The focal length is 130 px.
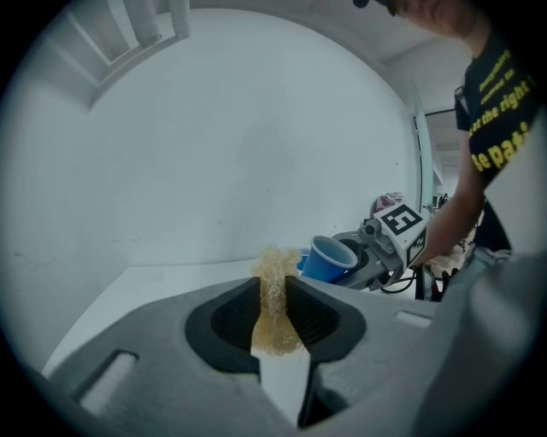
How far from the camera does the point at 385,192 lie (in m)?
0.90

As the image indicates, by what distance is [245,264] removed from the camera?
21.61 inches

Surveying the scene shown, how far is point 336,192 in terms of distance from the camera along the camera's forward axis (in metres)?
0.70

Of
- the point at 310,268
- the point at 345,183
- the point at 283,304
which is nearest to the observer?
the point at 283,304

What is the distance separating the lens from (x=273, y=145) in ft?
1.77

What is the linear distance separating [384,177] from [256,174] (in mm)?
1070

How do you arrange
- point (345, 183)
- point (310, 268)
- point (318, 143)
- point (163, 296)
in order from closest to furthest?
point (310, 268)
point (163, 296)
point (318, 143)
point (345, 183)

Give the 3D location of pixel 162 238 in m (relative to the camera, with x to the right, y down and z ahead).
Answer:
(-0.474, 0.096, 0.453)

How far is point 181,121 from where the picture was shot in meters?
0.40

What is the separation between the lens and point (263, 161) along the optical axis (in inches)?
21.32

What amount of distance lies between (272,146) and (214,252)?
544 millimetres

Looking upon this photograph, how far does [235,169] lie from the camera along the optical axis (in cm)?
51.0

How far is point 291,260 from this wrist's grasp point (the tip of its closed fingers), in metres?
0.02

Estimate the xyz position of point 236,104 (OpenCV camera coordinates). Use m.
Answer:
(-0.162, -0.496, 0.453)

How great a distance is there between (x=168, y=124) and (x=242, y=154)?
351 mm

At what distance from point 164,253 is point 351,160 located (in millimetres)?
1136

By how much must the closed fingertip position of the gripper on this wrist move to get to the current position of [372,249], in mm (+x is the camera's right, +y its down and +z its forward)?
(154, 1, 67)

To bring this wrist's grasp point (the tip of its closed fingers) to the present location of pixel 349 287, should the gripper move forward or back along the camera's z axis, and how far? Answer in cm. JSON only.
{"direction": "forward", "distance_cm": 3.9}

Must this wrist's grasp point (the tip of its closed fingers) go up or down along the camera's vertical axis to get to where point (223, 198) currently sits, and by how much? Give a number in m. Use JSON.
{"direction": "up", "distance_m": 0.128}

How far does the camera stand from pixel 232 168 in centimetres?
50.5

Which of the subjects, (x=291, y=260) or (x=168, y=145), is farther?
(x=168, y=145)

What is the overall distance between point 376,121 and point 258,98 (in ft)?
3.29

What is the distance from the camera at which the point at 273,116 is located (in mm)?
515

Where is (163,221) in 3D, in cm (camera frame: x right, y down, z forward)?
(-45.7, 2.2, 44.5)

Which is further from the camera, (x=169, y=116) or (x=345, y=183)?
(x=345, y=183)

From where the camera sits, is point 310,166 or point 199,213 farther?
point 310,166

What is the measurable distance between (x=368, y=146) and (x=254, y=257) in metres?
1.08
